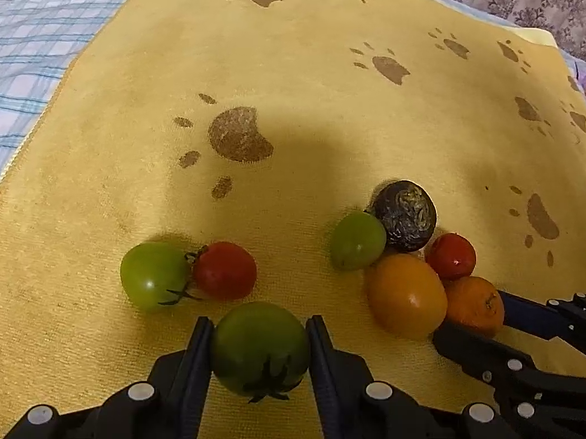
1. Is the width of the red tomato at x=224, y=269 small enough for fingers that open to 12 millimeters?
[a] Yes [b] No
[b]
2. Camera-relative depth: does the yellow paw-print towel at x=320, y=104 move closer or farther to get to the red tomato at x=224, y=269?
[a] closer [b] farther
[a]
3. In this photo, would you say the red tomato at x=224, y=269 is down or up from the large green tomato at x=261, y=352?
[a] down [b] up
[b]
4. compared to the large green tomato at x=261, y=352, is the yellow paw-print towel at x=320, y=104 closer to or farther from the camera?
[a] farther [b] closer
[a]
